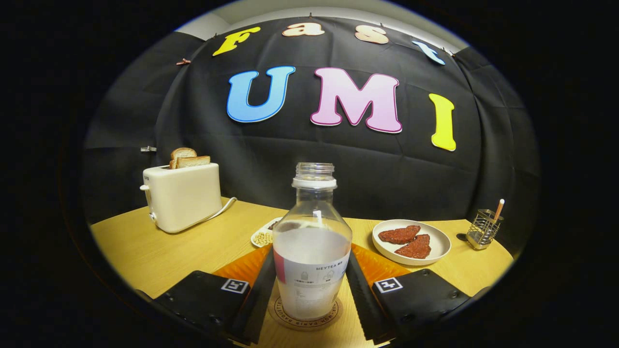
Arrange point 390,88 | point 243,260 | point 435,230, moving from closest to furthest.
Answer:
point 243,260
point 435,230
point 390,88

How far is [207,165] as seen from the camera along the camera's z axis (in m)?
0.352

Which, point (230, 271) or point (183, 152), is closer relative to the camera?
point (230, 271)

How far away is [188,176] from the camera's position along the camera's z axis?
11.05 inches

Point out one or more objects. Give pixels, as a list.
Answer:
- wooden table (159,256)
- coaster (308,324)

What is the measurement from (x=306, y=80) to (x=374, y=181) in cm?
52.4

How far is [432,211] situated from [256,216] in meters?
0.686

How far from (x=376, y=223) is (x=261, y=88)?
70.7 cm

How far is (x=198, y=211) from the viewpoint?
1.036ft

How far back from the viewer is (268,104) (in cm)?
54.6

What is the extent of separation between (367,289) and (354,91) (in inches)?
25.26

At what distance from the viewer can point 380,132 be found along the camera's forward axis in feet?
1.685

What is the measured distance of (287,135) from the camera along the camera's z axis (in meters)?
0.557

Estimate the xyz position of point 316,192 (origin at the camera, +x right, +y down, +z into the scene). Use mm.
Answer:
(2, 10, 106)

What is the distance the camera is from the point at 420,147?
0.500 metres

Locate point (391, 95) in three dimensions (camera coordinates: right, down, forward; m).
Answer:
(0.305, -0.377, 0.480)

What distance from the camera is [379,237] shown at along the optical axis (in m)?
0.287

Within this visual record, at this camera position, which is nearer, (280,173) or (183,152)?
(183,152)
